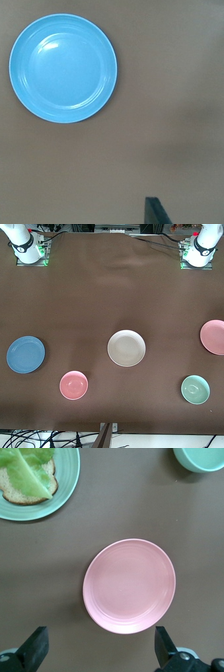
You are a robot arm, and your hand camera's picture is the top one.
lateral correction for the blue dish @ 64,69 - Left by 32 mm
sensor-to-blue dish @ 64,69 distance - 486 mm
the blue dish @ 64,69 vertical offset from gripper line, tool frame - Up by 99 mm
